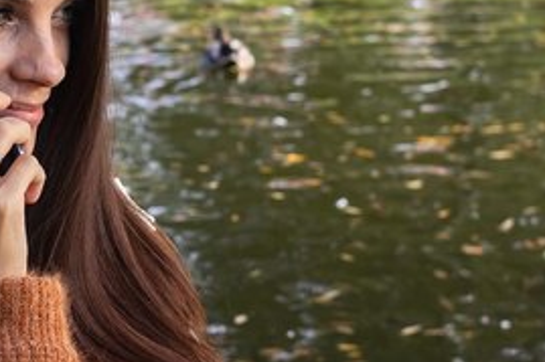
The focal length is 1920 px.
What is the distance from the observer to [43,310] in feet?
7.78

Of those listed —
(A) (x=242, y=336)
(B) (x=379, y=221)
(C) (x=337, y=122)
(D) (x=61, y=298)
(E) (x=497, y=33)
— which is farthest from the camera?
(E) (x=497, y=33)

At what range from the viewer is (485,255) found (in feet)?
28.0

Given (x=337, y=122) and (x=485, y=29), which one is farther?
(x=485, y=29)

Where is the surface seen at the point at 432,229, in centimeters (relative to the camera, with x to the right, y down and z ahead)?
(74, 22, 892)

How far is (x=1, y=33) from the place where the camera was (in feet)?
8.44

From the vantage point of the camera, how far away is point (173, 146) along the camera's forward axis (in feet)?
34.8

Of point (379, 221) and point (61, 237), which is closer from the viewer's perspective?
point (61, 237)

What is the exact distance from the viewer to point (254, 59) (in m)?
13.1

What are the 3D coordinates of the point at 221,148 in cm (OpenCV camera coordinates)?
(-28, -18, 1058)

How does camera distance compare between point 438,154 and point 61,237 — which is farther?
point 438,154

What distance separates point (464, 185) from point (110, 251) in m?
7.02

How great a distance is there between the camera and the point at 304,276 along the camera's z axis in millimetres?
8275

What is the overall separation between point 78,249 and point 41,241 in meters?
0.06

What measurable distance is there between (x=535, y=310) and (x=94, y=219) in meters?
5.26

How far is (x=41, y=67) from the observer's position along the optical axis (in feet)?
8.40

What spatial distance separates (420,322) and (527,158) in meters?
2.78

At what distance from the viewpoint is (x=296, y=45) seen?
13626 mm

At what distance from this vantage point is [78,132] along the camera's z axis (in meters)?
2.75

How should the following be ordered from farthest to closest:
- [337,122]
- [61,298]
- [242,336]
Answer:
[337,122] > [242,336] > [61,298]

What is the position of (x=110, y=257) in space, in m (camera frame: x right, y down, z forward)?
(-0.23, 0.11, 2.76)

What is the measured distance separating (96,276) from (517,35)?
37.5ft

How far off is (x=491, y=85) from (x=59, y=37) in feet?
31.6
